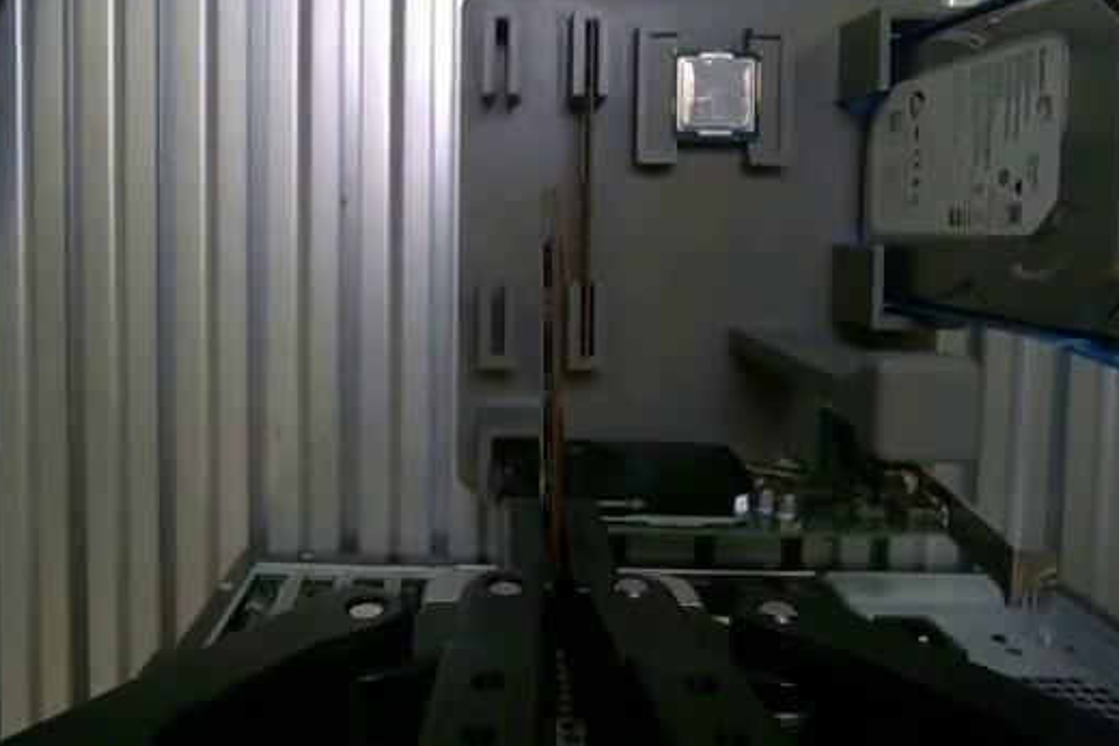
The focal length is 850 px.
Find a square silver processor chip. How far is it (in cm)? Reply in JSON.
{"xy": [714, 80], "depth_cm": 34.7}
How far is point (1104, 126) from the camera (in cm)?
22.6
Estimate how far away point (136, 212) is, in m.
0.37
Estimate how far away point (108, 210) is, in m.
0.36
